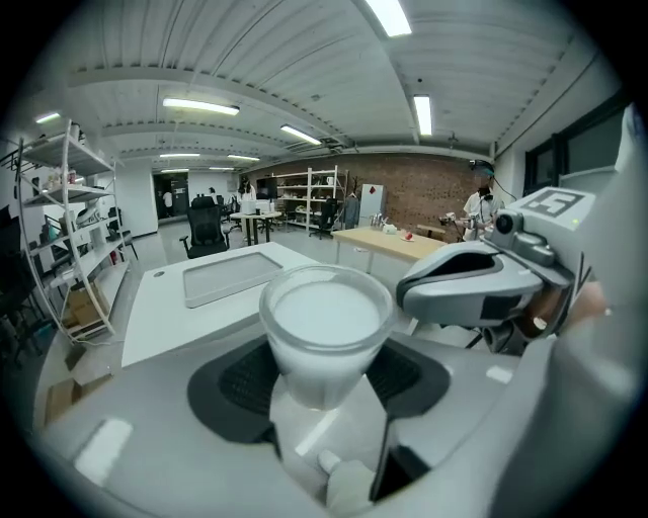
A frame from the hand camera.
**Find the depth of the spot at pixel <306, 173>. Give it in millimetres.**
About 3614 millimetres

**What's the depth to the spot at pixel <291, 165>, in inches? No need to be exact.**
About 173 inches

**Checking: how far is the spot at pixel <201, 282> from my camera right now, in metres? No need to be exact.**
About 0.39 metres

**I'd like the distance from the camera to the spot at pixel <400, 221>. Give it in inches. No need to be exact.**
About 123 inches

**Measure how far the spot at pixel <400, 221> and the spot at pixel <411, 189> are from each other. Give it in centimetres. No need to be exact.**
About 72 centimetres

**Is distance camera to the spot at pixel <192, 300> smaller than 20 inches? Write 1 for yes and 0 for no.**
1

